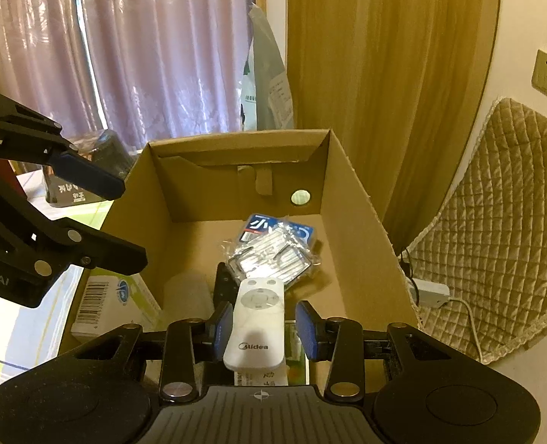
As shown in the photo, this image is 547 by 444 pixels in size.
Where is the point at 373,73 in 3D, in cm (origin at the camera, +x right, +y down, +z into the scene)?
(20.0, -29.8, 49.1)

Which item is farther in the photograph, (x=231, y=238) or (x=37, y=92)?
(x=37, y=92)

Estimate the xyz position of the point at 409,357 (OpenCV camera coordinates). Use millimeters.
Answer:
(38, 36, 65)

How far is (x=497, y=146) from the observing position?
45.1 cm

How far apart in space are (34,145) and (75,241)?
0.077 m

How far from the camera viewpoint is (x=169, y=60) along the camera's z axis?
1116mm

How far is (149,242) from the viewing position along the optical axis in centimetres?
28.6

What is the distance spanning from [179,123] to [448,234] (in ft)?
4.238

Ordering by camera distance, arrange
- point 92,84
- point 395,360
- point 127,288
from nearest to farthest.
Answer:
point 395,360
point 127,288
point 92,84

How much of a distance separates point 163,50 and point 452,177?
1272mm

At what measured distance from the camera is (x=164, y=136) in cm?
138.7

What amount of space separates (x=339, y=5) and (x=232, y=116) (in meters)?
1.014

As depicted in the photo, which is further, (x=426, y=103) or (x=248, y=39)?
(x=248, y=39)

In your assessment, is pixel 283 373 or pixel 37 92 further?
pixel 37 92

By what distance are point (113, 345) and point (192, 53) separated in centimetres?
135.1

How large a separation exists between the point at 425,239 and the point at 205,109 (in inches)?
44.74

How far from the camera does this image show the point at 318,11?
1.317 ft

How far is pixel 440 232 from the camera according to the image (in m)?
0.650

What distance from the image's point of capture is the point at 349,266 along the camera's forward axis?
26.9cm

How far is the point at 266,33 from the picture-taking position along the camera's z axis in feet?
0.925

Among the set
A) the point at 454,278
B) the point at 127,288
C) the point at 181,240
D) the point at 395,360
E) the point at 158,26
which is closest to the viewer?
the point at 395,360

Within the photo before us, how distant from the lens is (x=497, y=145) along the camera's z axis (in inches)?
17.75

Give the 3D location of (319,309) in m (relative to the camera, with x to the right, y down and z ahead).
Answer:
(0.048, 0.091, 0.285)
